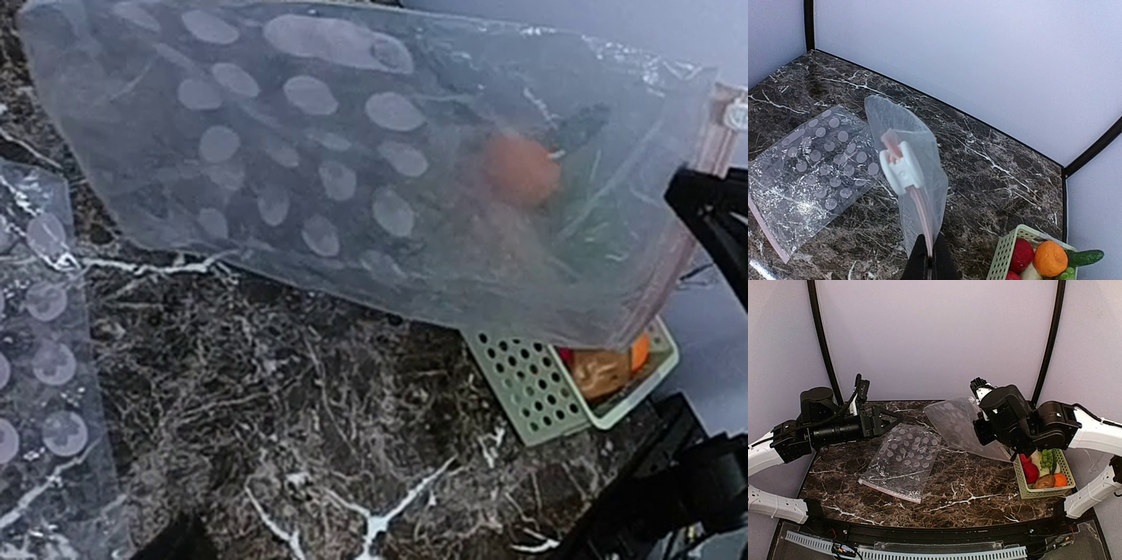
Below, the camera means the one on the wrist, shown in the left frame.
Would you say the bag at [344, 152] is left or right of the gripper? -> left
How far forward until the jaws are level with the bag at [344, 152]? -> 9.2 inches ahead.
